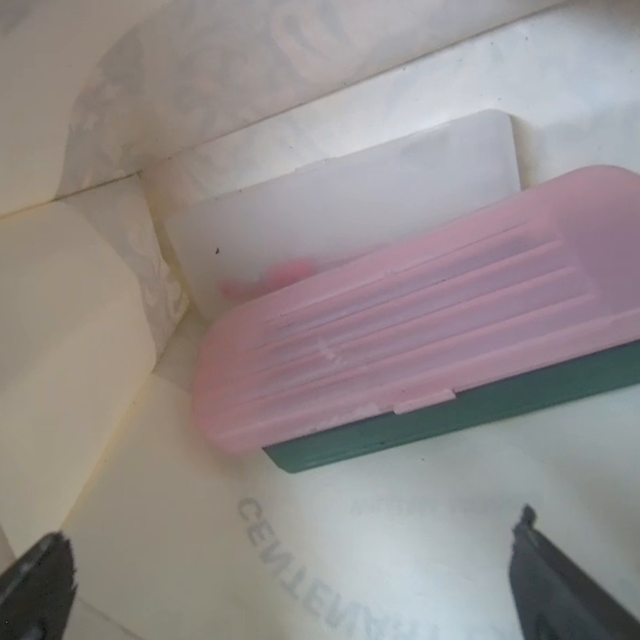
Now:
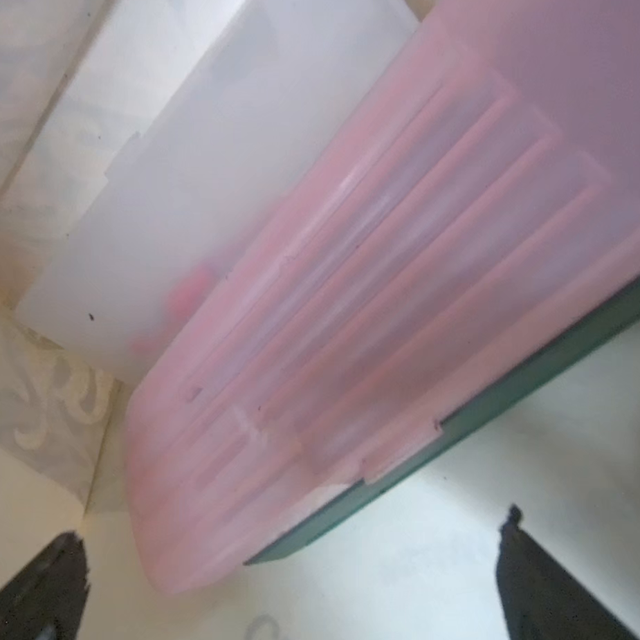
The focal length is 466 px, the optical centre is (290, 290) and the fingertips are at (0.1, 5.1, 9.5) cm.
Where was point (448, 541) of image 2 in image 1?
[410, 498]
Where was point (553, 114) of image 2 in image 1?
[580, 258]
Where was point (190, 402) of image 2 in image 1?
[280, 329]
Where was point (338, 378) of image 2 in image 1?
[405, 343]
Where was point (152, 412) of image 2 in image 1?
[242, 328]
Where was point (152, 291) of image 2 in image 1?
[265, 258]
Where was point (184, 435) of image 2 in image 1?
[266, 347]
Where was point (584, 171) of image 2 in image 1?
[586, 287]
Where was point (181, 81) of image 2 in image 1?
[367, 146]
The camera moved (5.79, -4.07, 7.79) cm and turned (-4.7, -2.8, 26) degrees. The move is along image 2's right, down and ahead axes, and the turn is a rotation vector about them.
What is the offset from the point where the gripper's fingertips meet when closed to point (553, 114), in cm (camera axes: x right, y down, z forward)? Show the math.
Match in image 1: (580, 258)
Lens distortion: small, but non-square pixels can throw off triangulation
Estimated depth ≈ 9.5 cm
Right of the camera ≈ 5.4 cm
Down from the camera ≈ -3.3 cm
From the fingertips = (right, down, depth) - fingertips = (5.4, -3.3, 9.5) - (0.1, 5.1, 9.5) = (5.3, -8.4, 0.0) cm
Between the fingers? no
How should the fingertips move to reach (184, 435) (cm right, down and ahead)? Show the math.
Match in image 1: (266, 347)
Lens distortion: small
Without the rotation = (266, 347) rotated by (4.7, 2.8, -26) degrees = (307, 309)
Shift in y = 309 - 435 = -126 px
Pixels from centre = 309 - 290 = 19 px
Depth = (focal length * move down - pixels from centre * move ahead) / shift = (466 * (-4.07) - 19 * 7.79) / (-126) = (-1896.62 - 148.01) / (-126) = -2044.63 / (-126) = 16.2 cm
Right of the camera ≈ -3.7 cm
Down from the camera ≈ 4.7 cm
From the fingertips = (right, down, depth) - fingertips = (-3.7, 4.7, 16.2) - (0.1, 5.1, 9.5) = (-3.8, -0.4, 6.7) cm
Between the fingers? no
